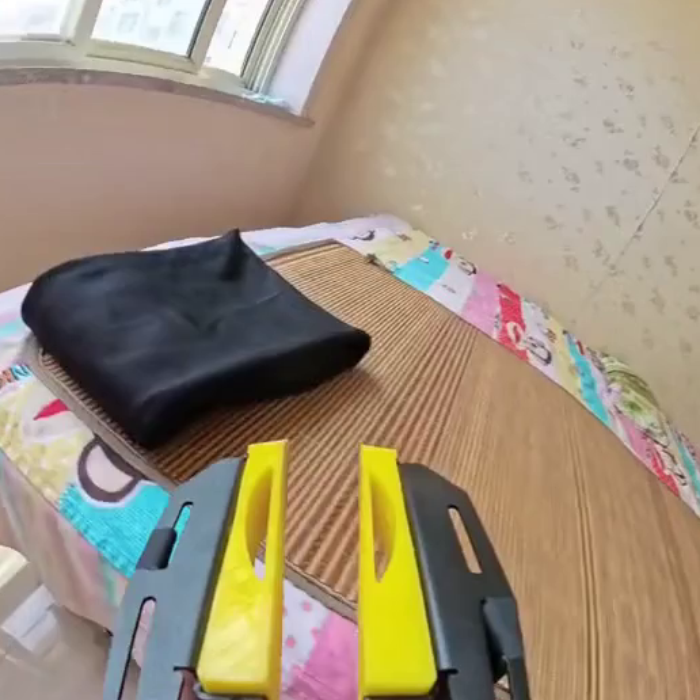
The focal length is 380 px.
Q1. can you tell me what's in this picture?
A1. a gripper with two yellow fingers is reaching over a bed with a brown mat, a colourful sheet and a folded piece of black fabric, next to a window and a patterned wall.

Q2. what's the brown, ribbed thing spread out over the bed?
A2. it looks like a bamboo sleeping mat.

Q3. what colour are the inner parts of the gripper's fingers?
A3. they're bright yellow.

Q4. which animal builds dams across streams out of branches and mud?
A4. beavers do that.

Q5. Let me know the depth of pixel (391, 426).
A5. 0.528 m

